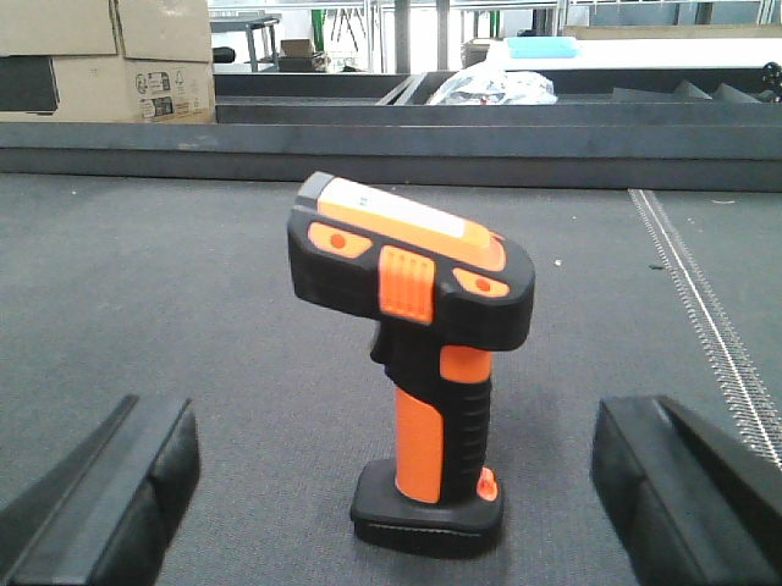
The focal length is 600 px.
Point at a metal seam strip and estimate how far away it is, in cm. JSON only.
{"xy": [753, 409], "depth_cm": 40.0}
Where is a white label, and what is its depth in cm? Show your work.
Position in the image: (346, 194)
Edges: (324, 188), (464, 225)
Apparent size = sqrt((464 - 324)^2 + (225 - 188)^2) = 145 px
Actual size: about 6.1 cm
Depth = focal length * actual size / apparent size = 600 * 6.1 / 145 = 25.2 cm
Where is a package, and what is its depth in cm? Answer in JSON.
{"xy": [82, 60], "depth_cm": 84.7}
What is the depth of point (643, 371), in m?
0.439
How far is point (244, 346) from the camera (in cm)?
48.9
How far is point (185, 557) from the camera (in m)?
0.318
